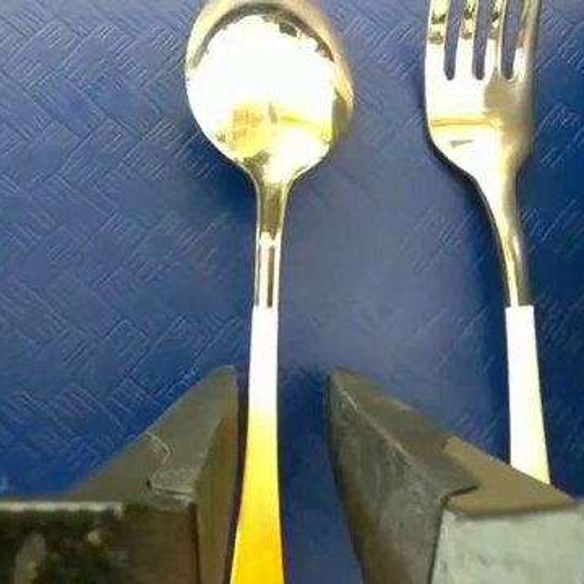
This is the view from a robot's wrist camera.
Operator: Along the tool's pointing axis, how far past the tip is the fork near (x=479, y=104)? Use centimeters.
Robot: For the fingertips to be even with the fork near (x=479, y=104), the arm must advance 2.4 cm.
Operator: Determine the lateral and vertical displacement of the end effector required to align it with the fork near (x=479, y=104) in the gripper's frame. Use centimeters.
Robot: The alignment correction needed for the fork near (x=479, y=104) in the end effector's frame is 4.3 cm right and 5.6 cm up.
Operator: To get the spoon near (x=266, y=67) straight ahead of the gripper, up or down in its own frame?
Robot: For pointing at the spoon near (x=266, y=67), the required vertical shift in the gripper's own frame is up.
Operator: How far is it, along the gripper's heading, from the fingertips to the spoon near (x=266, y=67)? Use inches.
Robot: Counting only the direction the gripper points, the spoon near (x=266, y=67) is ahead of the jaw tips by 0.5 in.
